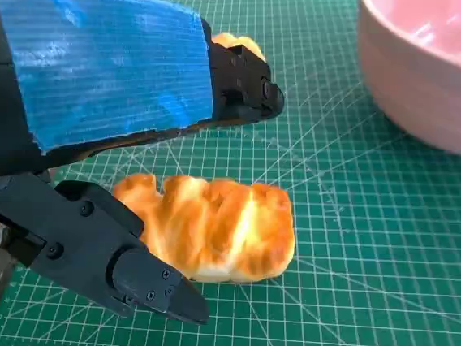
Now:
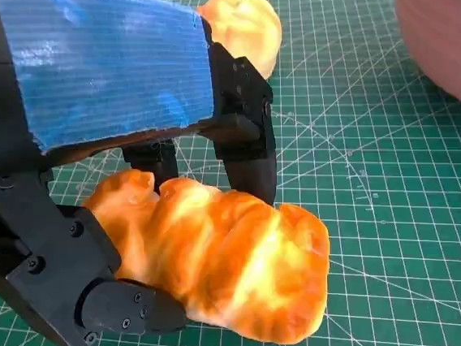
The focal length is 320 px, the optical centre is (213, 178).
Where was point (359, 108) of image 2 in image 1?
[330, 135]
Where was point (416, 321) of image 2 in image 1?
[370, 308]
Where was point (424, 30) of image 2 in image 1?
[377, 78]
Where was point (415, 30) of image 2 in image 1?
[372, 77]
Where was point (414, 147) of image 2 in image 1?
[373, 169]
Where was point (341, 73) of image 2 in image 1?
[316, 104]
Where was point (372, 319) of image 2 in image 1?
[336, 308]
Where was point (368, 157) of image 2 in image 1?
[336, 177]
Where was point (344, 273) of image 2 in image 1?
[315, 271]
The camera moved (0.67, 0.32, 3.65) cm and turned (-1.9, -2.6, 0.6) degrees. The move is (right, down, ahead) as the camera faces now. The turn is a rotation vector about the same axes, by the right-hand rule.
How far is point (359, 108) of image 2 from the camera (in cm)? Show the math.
Same point in image 1: (330, 135)
Lens distortion: small
Corrected for the turn = (330, 135) rotated by (1.9, 2.6, -0.6) degrees = (347, 122)
Shift in y = 122 - 108 = 14 px
Pixels from centre = 122 - 178 = -56 px
Depth = (focal length × move down - pixels from centre × move ahead) / shift = (320 × 0.32 - (-56) × 3.65) / 14 = (102.4 - (-204.4)) / 14 = 306.8 / 14 = 21.9 cm
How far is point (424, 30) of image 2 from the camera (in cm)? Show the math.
Same point in image 1: (377, 78)
Lens distortion: small
Corrected for the turn = (377, 78) rotated by (1.9, 2.6, -0.6) degrees = (397, 62)
Shift in y = 62 - 30 = 32 px
Pixels from centre = 62 - 178 = -116 px
Depth = (focal length × move down - pixels from centre × move ahead) / shift = (320 × 0.32 - (-116) × 3.65) / 32 = (102.4 - (-423.4)) / 32 = 525.8 / 32 = 16.4 cm
